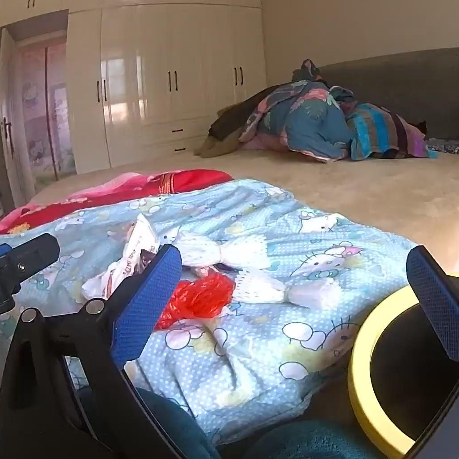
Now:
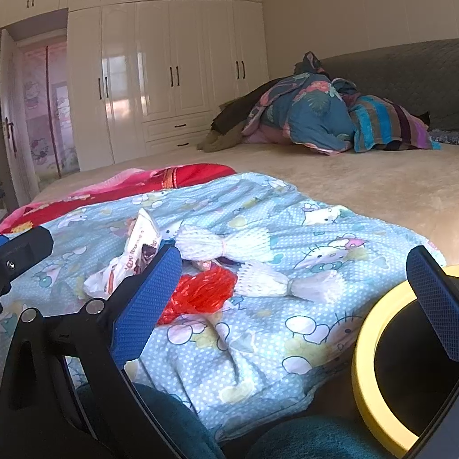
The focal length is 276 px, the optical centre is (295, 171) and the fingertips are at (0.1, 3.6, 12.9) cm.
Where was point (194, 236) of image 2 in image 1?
[192, 242]
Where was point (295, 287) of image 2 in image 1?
[292, 294]
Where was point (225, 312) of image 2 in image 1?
[222, 317]
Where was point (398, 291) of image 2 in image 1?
[395, 297]
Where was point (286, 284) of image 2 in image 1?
[283, 291]
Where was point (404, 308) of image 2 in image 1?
[400, 314]
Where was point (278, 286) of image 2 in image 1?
[275, 293]
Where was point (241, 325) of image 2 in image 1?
[239, 331]
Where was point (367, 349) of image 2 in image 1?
[363, 355]
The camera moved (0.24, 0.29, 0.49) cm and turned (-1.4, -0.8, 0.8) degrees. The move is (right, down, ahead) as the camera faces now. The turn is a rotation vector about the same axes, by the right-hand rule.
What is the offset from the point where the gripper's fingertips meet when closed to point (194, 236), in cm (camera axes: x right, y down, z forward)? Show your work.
Same point in image 1: (192, 242)
Lens distortion: too large to triangulate
Estimated depth ≈ 35.2 cm
Right of the camera ≈ -13.8 cm
Down from the camera ≈ 8.8 cm
From the fingertips = (right, down, depth) - fingertips = (-13.8, 8.8, 35.2) - (0.1, 3.6, 12.9) = (-13.9, 5.2, 22.3) cm
Between the fingers? no
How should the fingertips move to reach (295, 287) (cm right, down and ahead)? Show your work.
Same point in image 1: (292, 294)
Lens distortion: small
With the camera's turn undone = (292, 294) rotated by (1.4, 0.8, -0.8) degrees = (298, 286)
Shift in x = 298 - 295 = 3 px, too small to triangulate
Estimated depth ≈ 30.8 cm
Right of the camera ≈ 0.0 cm
Down from the camera ≈ 13.8 cm
From the fingertips = (right, down, depth) - fingertips = (0.0, 13.8, 30.8) - (0.1, 3.6, 12.9) = (-0.1, 10.2, 17.9) cm
Between the fingers? no
